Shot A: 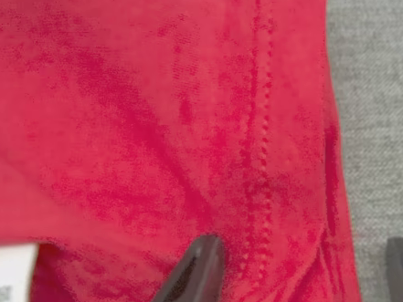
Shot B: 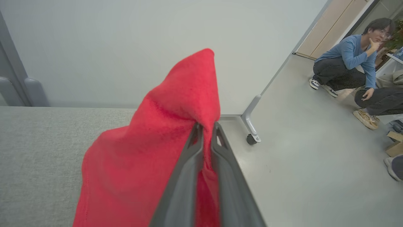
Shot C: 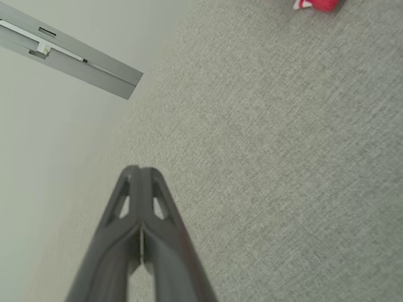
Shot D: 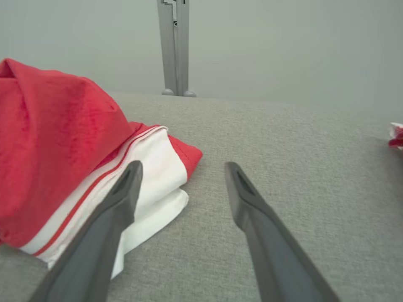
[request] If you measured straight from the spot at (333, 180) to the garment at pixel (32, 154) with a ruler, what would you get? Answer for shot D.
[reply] 10.2 inches.
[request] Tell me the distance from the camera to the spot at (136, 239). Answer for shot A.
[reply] 3.9 inches.
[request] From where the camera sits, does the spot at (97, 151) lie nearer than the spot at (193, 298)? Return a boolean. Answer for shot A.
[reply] False
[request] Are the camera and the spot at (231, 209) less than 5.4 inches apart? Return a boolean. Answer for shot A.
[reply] True
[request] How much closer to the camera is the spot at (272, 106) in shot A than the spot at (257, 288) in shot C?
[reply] 2.9 inches.
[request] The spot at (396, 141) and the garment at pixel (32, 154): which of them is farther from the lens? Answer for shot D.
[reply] The spot at (396, 141).
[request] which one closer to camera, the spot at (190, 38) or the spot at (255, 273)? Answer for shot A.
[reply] The spot at (255, 273).
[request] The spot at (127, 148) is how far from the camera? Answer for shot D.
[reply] 7.7 inches.
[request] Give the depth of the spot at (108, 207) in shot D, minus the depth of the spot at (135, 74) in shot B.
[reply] -19.0 inches.
